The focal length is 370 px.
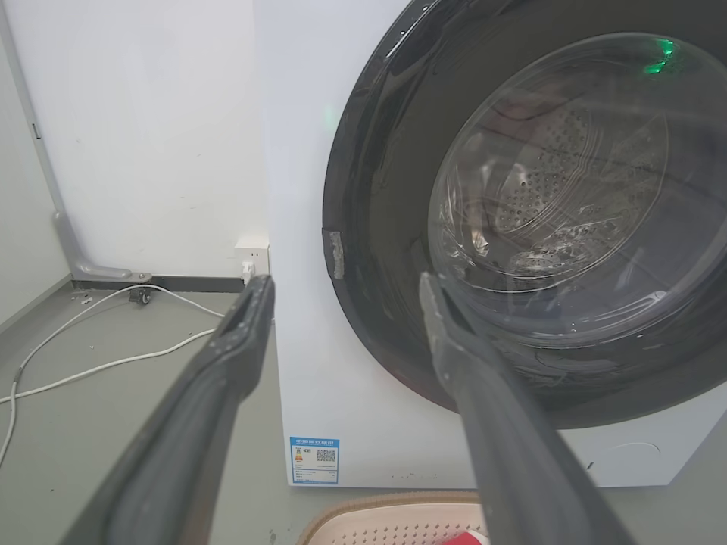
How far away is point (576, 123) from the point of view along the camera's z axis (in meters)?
0.349

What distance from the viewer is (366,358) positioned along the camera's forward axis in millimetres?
450

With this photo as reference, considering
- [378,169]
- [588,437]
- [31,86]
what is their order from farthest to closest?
[31,86]
[588,437]
[378,169]

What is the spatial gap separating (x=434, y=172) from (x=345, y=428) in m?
0.367

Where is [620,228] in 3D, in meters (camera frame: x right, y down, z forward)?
(0.288, -0.049, 0.412)

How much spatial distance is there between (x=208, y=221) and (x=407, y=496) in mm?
861

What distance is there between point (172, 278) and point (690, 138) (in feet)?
3.911

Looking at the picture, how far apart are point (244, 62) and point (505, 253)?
2.395ft

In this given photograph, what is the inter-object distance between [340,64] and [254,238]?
82.4cm

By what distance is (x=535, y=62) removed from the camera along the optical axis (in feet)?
0.940

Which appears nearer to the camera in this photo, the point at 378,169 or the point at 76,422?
the point at 378,169

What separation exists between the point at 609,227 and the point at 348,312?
30.7 centimetres

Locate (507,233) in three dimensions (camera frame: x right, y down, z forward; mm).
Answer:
(162, -44, 418)

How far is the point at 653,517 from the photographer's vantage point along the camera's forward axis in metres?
0.582

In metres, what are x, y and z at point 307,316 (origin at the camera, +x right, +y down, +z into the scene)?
(-0.063, 0.049, 0.418)

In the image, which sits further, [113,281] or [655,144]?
[113,281]

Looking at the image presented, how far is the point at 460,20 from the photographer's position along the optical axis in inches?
10.26

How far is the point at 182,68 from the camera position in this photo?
0.811 m

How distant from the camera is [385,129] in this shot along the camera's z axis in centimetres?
29.9

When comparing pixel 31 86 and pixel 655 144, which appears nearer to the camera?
pixel 655 144

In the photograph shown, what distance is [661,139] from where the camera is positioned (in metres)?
0.353

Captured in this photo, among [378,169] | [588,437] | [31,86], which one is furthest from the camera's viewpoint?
[31,86]

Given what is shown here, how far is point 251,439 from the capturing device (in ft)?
2.300
